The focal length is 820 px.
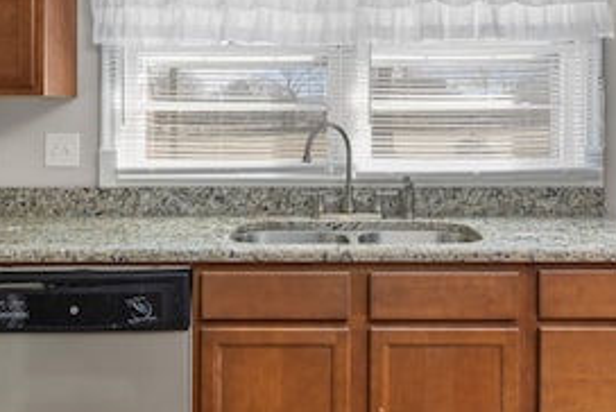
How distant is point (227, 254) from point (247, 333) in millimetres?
227

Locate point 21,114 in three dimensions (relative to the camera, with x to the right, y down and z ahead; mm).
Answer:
(-1048, -337, 2968)

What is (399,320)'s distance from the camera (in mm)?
2324

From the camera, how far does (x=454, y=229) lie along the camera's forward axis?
9.33 ft

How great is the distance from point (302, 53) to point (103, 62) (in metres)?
0.73

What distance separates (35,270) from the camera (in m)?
2.25

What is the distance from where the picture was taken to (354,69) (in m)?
2.98

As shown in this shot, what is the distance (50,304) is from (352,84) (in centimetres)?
134

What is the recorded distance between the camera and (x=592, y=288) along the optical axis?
2320 millimetres

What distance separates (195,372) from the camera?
7.63ft

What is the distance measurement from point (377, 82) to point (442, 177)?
1.37ft

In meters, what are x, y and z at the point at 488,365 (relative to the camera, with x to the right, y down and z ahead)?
(0.49, 0.43, 2.34)

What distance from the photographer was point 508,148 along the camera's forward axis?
3018 mm

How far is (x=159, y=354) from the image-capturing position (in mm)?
2277

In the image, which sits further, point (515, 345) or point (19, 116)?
point (19, 116)

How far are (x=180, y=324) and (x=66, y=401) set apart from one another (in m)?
0.37

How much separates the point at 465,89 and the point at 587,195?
22.4 inches

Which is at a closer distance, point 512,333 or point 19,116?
point 512,333

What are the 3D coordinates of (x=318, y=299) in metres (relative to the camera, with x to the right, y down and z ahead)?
(0.03, 0.25, 2.31)

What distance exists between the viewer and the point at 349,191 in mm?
2919
